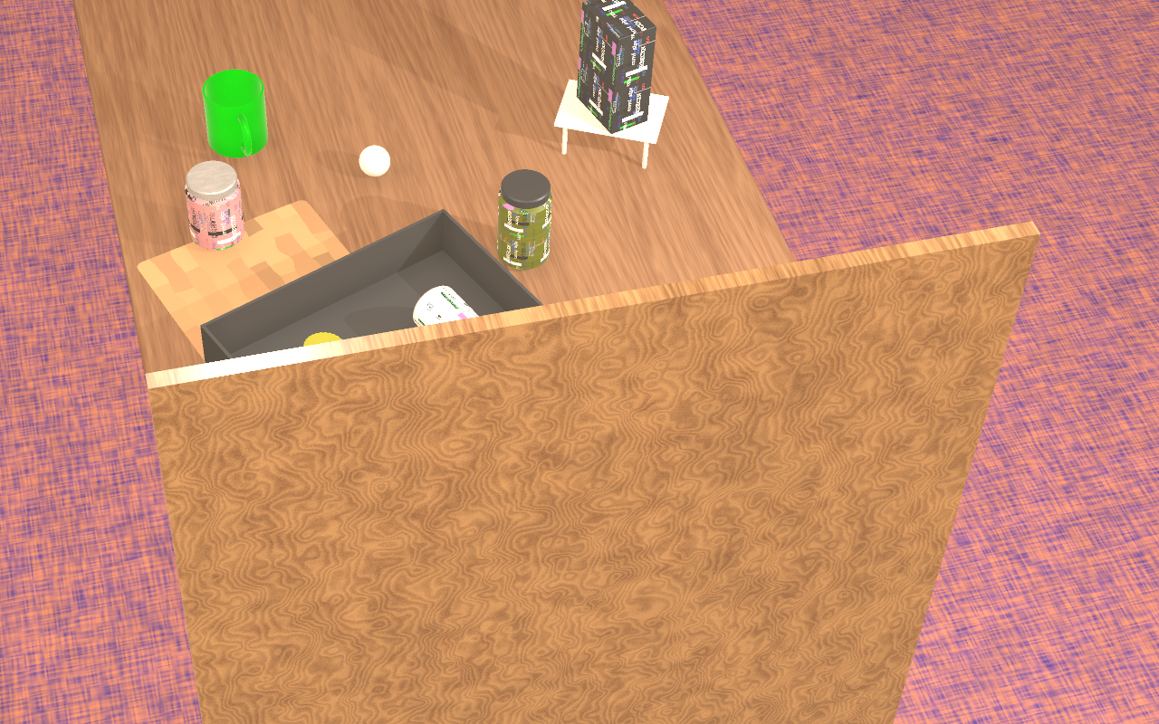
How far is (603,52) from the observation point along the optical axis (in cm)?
278.7

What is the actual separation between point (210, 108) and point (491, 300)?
502mm

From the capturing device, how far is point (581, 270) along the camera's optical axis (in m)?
2.76

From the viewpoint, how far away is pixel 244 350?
8.599 ft

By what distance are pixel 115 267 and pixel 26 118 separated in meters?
0.51

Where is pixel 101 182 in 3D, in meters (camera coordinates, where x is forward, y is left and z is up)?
(4.142, 0.990, 0.372)

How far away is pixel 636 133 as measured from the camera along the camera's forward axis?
2.86m

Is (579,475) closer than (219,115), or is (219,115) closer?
(579,475)

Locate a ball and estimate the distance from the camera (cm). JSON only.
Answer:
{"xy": [374, 160], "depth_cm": 283.5}

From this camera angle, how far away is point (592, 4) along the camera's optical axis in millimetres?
2784

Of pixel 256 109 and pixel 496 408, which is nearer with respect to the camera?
pixel 496 408

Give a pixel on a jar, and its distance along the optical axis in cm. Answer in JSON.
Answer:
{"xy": [214, 205], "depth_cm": 268.1}

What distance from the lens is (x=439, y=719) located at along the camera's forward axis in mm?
2435

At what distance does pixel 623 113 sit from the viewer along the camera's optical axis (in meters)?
2.84

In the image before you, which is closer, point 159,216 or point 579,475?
point 579,475

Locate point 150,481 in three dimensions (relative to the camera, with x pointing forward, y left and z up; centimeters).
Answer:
(361.3, 77.5, -21.5)

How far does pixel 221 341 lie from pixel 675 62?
895mm

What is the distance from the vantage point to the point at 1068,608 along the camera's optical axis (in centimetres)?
352.0

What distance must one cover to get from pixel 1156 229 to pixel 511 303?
2.02 metres
